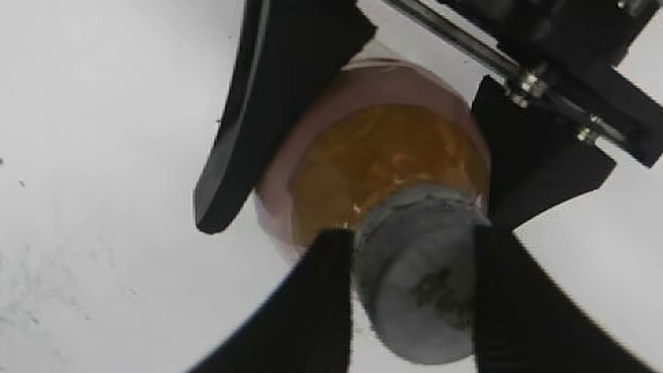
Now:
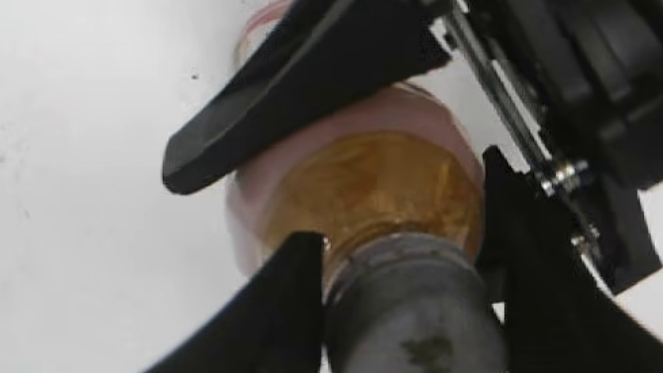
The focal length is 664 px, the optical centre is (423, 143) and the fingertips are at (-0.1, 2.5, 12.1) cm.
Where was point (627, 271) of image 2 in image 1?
[651, 141]
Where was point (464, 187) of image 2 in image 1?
[448, 130]
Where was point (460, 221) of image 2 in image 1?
[454, 161]
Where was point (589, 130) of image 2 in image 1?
[526, 38]
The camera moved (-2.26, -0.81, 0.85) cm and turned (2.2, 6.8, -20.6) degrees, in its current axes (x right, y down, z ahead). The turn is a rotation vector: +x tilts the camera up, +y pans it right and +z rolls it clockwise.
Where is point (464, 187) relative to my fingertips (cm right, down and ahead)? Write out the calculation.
In image 1: (448, 130)
Lens distortion: small
Corrected for the turn = (448, 130) rotated by (-2.2, -6.8, 20.6) degrees = (369, 151)
Shift in x = 369 - 464 = -95 px
Pixels from centre = 369 - 423 = -54 px
Depth = (focal length * move right - pixels from centre * move ahead) / shift = (664 * (-2.26) - (-54) * 0.85) / (-95) = (-1500.64 - (-45.9)) / (-95) = -1454.74 / (-95) = 15.3 cm
Right of the camera = (x - centre x) * depth / focal length = (464 - 423) * 15.3 / 664 = 0.9 cm
Down from the camera = (y - centre y) * depth / focal length = (187 - 143) * 15.3 / 664 = 1.0 cm
Offset = (right, down, depth) - fingertips = (0.9, 1.0, 15.3) - (-0.1, 2.5, 12.1) = (1.0, -1.5, 3.2) cm
Is that point where the fingertips would close? no
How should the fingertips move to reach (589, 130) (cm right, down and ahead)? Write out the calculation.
In image 1: (526, 38)
Lens distortion: small
Corrected for the turn = (526, 38) rotated by (-2.2, -6.8, 20.6) degrees = (473, 93)
Shift in x = 473 - 589 = -116 px
Pixels from centre = 473 - 423 = 50 px
Depth = (focal length * move right - pixels from centre * move ahead) / shift = (664 * (-2.26) - 50 * 0.85) / (-116) = (-1500.64 - 42.5) / (-116) = -1543.14 / (-116) = 13.3 cm
Right of the camera = (x - centre x) * depth / focal length = (589 - 423) * 13.3 / 664 = 3.3 cm
Down from the camera = (y - centre y) * depth / focal length = (130 - 143) * 13.3 / 664 = -0.3 cm
Offset = (right, down, depth) - fingertips = (3.3, -0.3, 13.3) - (-0.1, 2.5, 12.1) = (3.4, -2.8, 1.2) cm
Is that point where the fingertips would close? no
